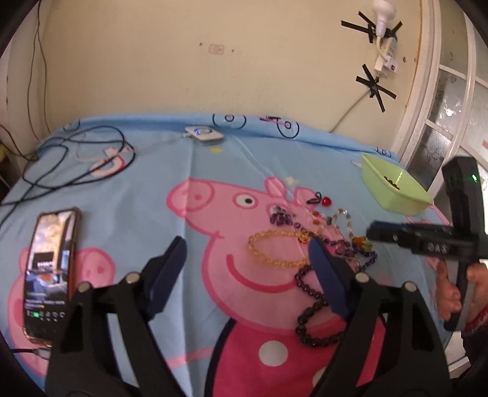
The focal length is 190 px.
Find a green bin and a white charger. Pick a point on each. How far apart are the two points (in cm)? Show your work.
Green bin: pixel (393, 188), depth ≈ 25.2 cm
White charger: pixel (204, 136), depth ≈ 37.4 cm
Difference across the image ≈ 35.9 cm
Depth difference = 37.4 − 25.2 = 12.2 cm
Total distance = √(difference across the image² + depth difference²) = √(35.9² + 12.2²) = 37.9 cm
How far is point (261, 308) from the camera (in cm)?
13.5
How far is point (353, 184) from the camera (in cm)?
34.5
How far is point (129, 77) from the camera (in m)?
0.32
